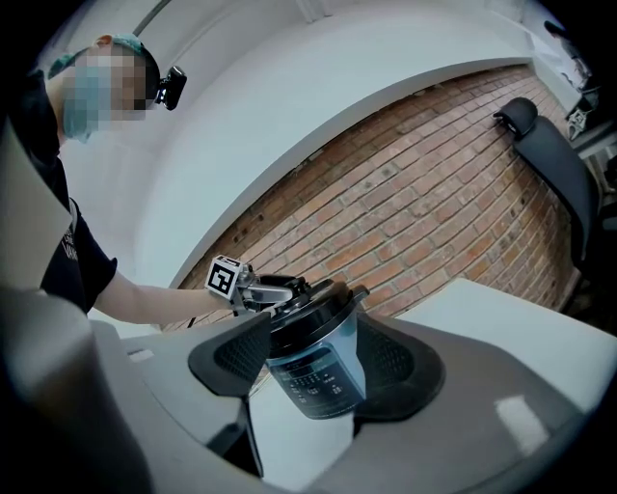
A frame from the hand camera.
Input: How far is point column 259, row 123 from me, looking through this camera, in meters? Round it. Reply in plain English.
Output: From the viewpoint of this photo, point column 259, row 123 is 0.50 meters away.
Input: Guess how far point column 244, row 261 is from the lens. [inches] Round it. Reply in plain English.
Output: The camera is separated from point column 244, row 261 by 27 inches.
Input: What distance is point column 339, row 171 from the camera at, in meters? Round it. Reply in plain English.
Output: Along the camera's viewing axis, point column 339, row 171 is 0.53 meters out.
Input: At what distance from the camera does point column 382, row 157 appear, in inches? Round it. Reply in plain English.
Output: Seen from the camera, point column 382, row 157 lies at a depth of 19 inches.
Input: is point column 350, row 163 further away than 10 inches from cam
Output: yes
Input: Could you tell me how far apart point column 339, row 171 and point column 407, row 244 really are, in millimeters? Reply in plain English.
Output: Measured in 3D, the distance from point column 339, row 171 to point column 407, row 244 is 368 millimeters.
